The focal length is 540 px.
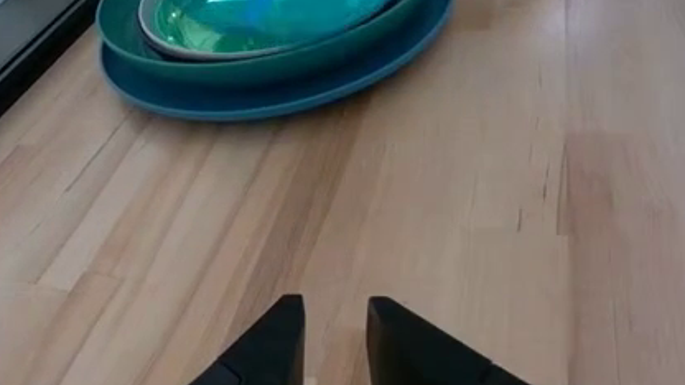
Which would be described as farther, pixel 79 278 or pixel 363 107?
pixel 363 107

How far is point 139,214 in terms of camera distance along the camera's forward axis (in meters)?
0.291

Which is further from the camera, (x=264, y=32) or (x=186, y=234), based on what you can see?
(x=264, y=32)

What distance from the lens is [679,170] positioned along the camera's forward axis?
0.271 metres

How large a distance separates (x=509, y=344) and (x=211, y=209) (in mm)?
164

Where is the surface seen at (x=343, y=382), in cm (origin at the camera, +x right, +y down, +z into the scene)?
(0.0, 7.7, 21.0)

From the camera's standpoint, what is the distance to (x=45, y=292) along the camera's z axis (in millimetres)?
259

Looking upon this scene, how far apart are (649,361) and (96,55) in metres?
0.427

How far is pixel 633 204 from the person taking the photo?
0.850 ft

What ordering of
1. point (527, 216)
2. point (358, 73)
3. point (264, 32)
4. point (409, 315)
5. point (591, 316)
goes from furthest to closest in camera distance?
point (264, 32), point (358, 73), point (527, 216), point (591, 316), point (409, 315)

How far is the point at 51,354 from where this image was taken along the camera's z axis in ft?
0.761

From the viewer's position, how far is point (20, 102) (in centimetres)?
39.3

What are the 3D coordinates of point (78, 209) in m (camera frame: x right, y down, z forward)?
(-0.155, 0.010, 0.299)

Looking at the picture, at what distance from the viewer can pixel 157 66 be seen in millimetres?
325

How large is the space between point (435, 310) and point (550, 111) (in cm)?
14.6

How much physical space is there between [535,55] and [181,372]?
28.1cm

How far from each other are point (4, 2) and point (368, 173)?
3506 millimetres

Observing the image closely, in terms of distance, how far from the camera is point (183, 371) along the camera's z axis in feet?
0.723

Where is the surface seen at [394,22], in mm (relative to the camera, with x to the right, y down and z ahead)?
(30, -102, 334)

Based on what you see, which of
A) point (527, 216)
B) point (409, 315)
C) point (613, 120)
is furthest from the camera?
point (613, 120)

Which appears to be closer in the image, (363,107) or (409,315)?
(409,315)

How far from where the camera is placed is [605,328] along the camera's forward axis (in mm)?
217

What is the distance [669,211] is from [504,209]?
7.1 cm
